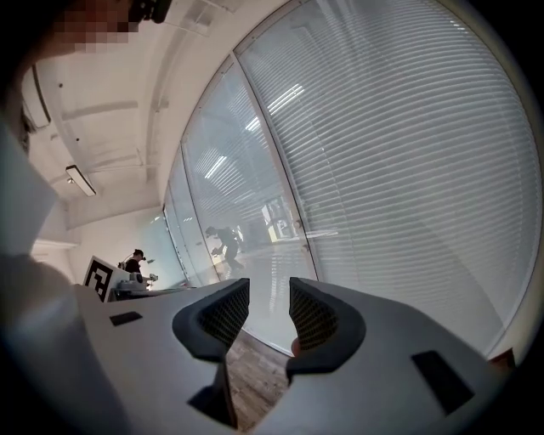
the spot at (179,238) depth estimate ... 219.0 cm
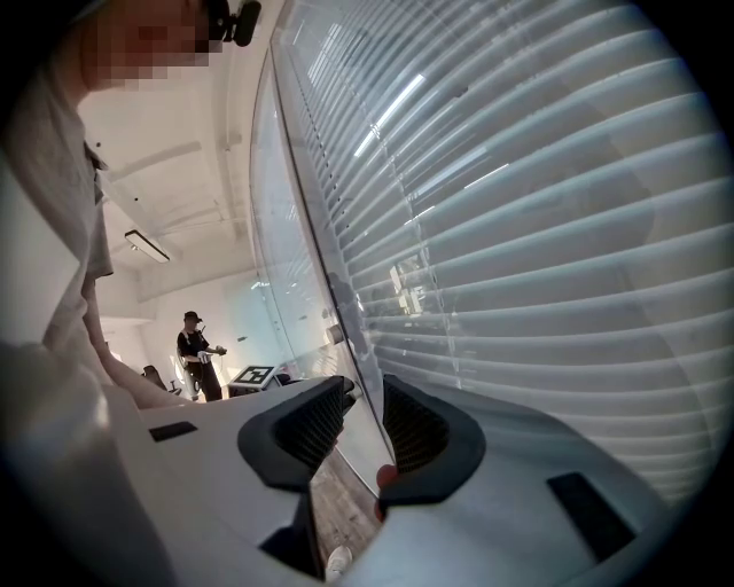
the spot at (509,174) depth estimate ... 7.4 cm
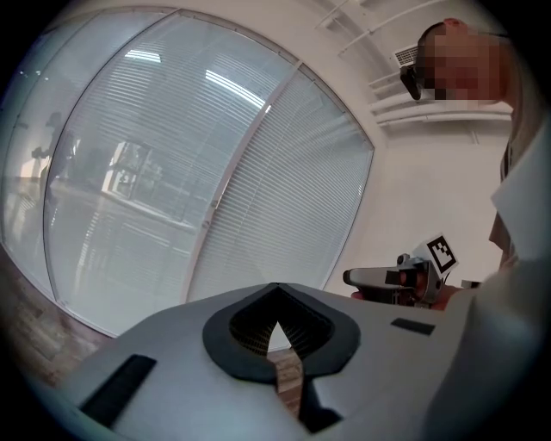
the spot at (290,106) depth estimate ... 67.1 cm
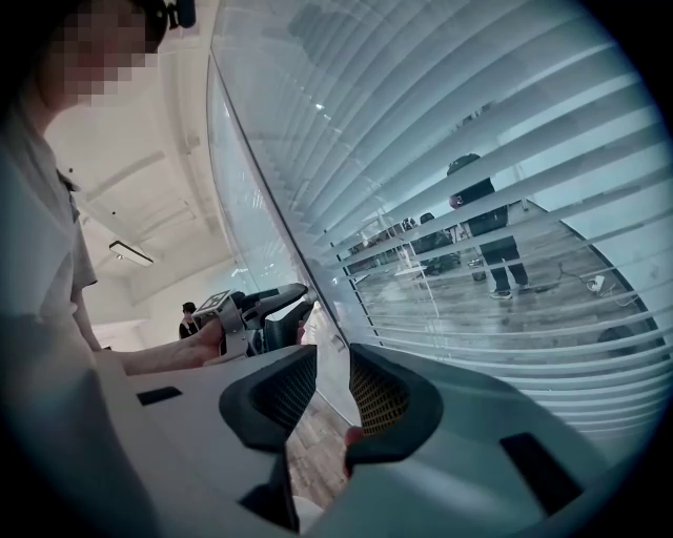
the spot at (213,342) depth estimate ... 17.7 cm
